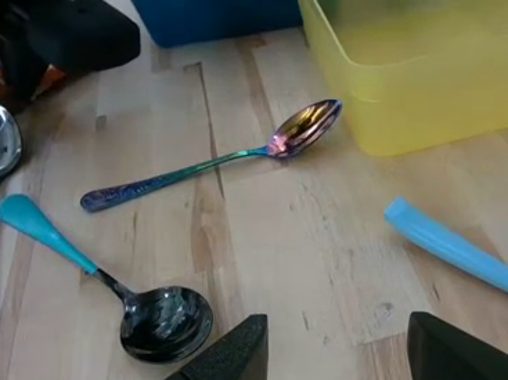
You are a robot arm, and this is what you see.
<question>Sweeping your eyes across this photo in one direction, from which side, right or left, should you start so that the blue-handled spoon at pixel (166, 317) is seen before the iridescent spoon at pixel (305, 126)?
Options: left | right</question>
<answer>left</answer>
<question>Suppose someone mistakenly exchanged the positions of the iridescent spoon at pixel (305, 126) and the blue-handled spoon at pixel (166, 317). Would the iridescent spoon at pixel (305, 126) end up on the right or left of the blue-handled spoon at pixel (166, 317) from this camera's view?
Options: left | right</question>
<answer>left</answer>
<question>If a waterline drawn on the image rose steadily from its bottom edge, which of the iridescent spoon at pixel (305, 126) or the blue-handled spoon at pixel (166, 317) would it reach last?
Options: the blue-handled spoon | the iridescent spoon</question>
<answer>the iridescent spoon</answer>
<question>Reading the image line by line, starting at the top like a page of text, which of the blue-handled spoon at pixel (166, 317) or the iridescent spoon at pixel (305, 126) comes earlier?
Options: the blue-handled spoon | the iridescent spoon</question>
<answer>the iridescent spoon</answer>
